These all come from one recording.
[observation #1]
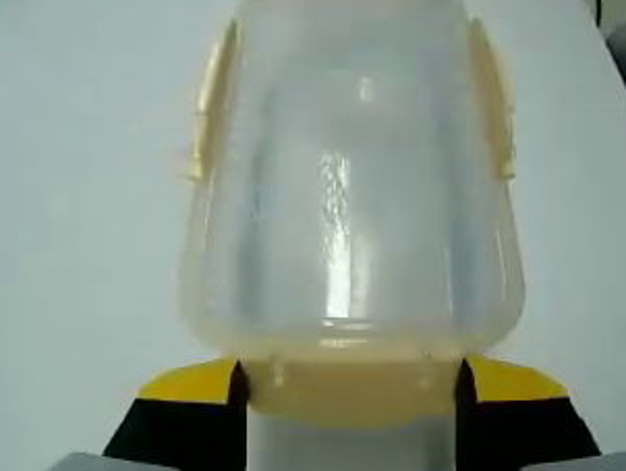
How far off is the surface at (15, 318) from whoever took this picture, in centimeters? 21.5 centimeters
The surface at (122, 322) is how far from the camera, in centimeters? 20.9 centimeters
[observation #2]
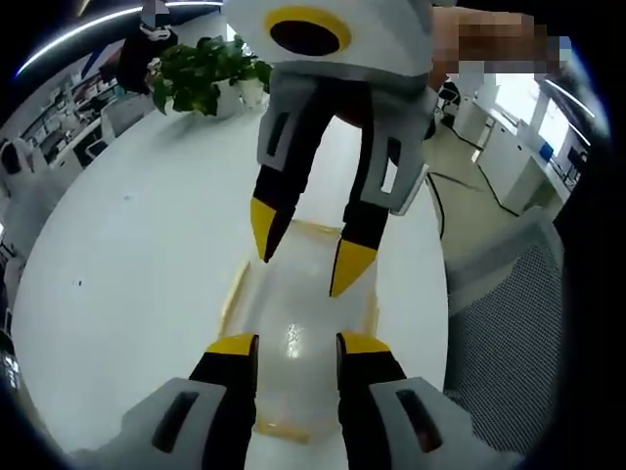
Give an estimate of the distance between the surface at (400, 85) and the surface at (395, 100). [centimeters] 0.9 centimeters
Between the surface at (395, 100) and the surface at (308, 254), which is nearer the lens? the surface at (395, 100)
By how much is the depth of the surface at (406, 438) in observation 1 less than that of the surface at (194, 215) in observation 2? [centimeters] 12.1 centimeters
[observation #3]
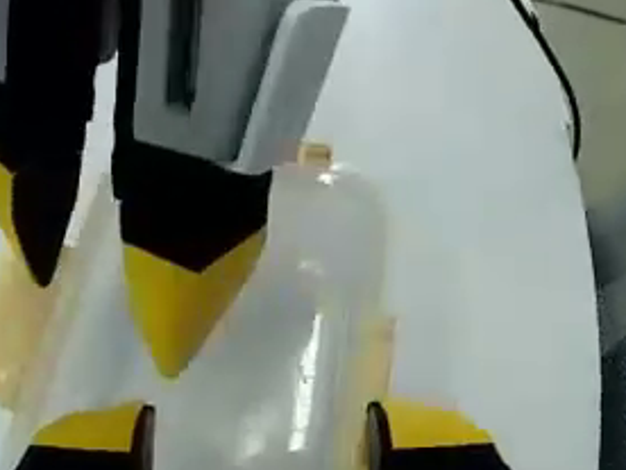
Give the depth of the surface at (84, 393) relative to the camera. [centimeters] 20.0 centimeters
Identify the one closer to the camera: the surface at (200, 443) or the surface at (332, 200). the surface at (200, 443)
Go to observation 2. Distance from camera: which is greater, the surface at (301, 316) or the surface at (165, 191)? the surface at (165, 191)
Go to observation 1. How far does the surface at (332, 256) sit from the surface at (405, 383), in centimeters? 8.4 centimeters
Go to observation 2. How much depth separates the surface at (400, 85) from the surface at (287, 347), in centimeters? 12.7 centimeters
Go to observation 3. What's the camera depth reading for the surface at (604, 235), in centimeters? 25.2 centimeters
